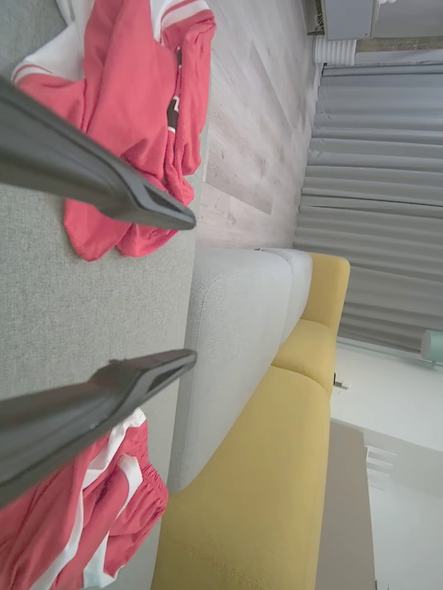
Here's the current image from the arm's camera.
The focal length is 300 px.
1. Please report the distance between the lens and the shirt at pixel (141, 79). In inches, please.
7.8 inches
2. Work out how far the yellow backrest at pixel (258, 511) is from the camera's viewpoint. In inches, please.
30.1 inches
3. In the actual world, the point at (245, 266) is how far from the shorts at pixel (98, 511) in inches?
28.4 inches
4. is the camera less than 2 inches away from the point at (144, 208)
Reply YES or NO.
NO
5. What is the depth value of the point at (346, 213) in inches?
133.6 inches
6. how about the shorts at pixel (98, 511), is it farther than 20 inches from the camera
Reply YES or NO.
NO
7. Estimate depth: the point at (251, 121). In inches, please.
62.0 inches
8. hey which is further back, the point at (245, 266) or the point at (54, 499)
the point at (245, 266)
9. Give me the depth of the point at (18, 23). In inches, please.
6.3 inches
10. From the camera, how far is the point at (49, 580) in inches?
7.0 inches
